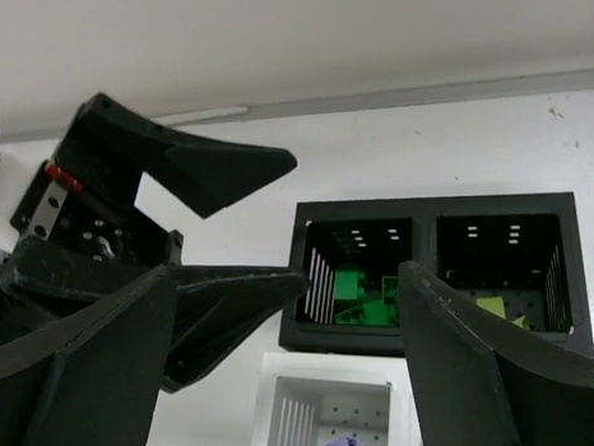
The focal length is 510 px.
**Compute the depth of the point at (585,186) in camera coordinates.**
Roughly 17.5 inches.

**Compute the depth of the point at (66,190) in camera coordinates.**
Roughly 9.9 inches.

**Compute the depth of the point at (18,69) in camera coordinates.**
Roughly 24.7 inches.

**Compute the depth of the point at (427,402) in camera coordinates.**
Roughly 4.5 inches.

